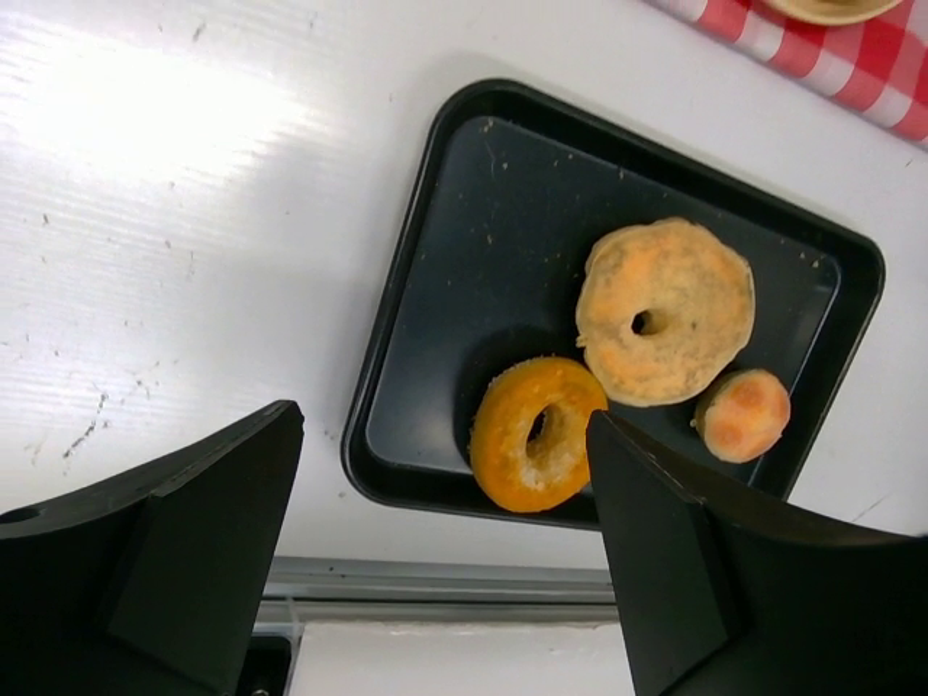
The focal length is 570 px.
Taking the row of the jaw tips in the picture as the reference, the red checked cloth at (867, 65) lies above it.
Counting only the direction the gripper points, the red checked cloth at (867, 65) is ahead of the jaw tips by 277 mm.
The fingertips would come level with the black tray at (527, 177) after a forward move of 198 mm.
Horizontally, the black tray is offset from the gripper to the right.
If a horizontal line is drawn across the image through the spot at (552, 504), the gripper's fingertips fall above it.
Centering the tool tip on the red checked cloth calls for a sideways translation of 252 mm right.
